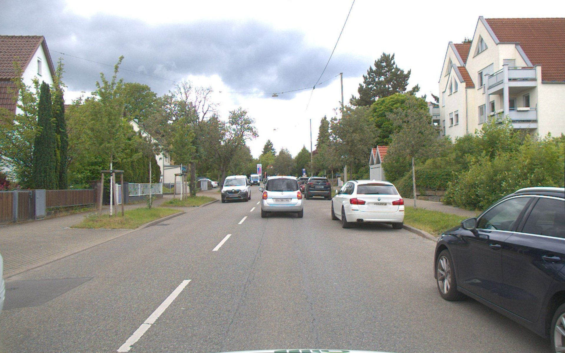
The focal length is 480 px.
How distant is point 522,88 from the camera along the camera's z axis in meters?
32.9

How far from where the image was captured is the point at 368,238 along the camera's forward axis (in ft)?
41.0

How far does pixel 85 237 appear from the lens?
13641mm

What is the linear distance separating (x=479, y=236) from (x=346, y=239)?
22.7 ft

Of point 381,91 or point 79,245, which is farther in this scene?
point 381,91

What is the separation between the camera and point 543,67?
33.5 m

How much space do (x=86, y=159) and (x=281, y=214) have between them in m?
11.0

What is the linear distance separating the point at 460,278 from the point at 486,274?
663 millimetres

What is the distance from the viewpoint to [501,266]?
479 centimetres

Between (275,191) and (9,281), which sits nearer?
(9,281)

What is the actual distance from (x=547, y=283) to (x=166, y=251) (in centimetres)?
834

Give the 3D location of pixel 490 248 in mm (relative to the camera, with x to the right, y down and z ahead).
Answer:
(2112, 738, 4941)

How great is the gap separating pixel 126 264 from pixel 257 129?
44.0 meters

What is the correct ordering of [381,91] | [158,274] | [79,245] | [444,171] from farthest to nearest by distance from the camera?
[381,91], [444,171], [79,245], [158,274]

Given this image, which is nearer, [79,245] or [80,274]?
[80,274]

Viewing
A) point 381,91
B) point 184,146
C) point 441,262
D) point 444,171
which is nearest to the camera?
point 441,262

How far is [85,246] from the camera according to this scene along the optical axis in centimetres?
1195

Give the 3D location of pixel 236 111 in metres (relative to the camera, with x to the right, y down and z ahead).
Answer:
(-5.67, -6.73, 53.61)

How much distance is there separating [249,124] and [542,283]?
48.8 metres

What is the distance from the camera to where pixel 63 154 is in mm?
21082

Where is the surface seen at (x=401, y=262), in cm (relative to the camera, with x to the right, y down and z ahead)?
(212, 158, 881)

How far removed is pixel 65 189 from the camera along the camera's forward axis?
21.1 metres

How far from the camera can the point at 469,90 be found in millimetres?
39649
